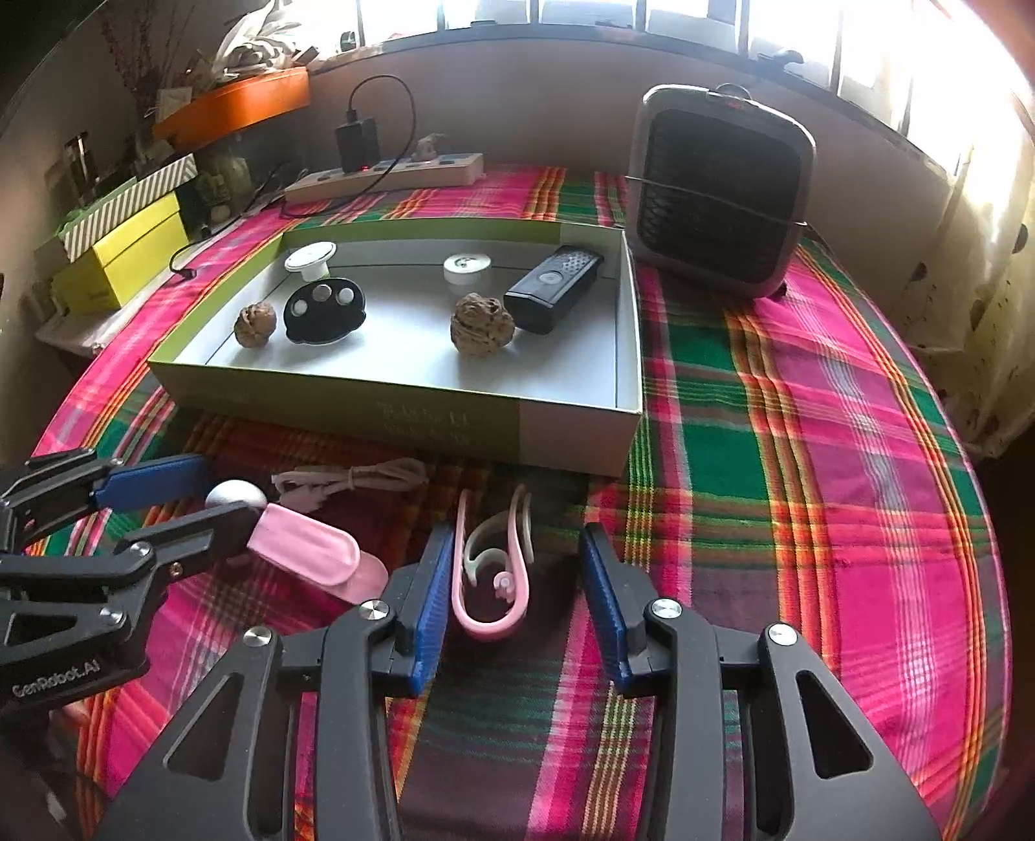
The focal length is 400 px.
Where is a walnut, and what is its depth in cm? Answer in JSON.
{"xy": [479, 328], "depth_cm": 16.5}
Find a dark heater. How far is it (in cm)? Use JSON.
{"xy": [720, 167], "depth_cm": 16.9}
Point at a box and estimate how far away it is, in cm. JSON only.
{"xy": [364, 383], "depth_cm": 12.4}
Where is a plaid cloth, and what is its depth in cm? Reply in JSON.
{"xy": [799, 483], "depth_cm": 13.9}
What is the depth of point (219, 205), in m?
0.412
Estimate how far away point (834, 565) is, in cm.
11.4
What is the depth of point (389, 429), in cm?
14.4
